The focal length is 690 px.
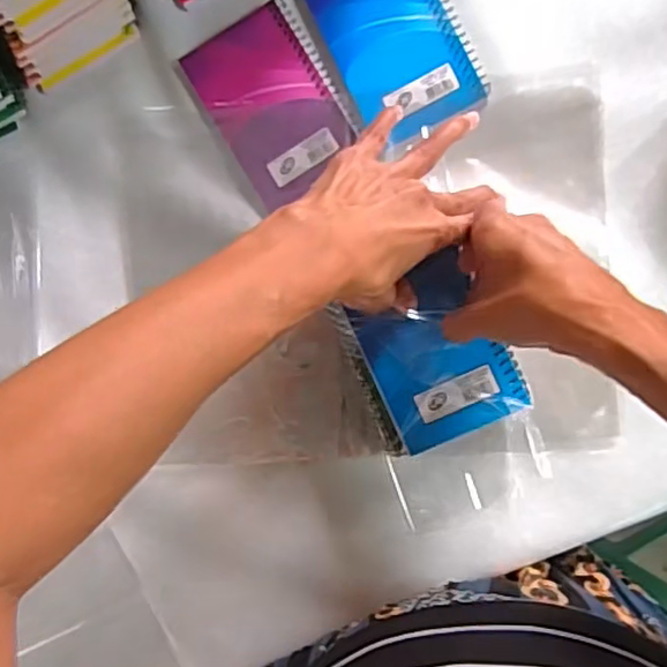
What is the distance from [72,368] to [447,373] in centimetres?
25.9

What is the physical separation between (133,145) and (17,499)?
0.357m

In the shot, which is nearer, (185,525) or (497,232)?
(497,232)

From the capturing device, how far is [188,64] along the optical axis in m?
0.505

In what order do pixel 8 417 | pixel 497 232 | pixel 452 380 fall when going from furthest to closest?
pixel 452 380 > pixel 497 232 > pixel 8 417

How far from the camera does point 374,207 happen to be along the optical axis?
1.200 ft

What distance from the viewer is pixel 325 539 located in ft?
1.612

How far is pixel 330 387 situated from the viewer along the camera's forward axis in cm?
51.3

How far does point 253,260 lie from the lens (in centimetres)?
30.8

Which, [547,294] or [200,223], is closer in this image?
[547,294]

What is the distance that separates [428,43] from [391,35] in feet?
0.086

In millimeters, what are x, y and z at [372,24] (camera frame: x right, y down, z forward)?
(25, -215, 509)

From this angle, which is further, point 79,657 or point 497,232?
point 79,657

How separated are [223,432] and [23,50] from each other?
0.301m

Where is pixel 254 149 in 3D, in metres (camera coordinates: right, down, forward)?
(-0.058, -0.130, 0.504)

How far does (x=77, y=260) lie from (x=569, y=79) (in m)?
0.369

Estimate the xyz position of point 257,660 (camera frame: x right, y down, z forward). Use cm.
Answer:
(-5.6, 24.1, 49.0)

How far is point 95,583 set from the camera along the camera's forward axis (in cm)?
50.0

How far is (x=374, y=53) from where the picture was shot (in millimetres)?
507

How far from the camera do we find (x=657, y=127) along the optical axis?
1.640 ft

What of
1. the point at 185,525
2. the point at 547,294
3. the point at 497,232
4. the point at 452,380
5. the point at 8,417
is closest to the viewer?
the point at 8,417

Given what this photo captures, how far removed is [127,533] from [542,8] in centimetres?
47.4

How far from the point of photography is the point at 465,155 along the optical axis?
0.502 m
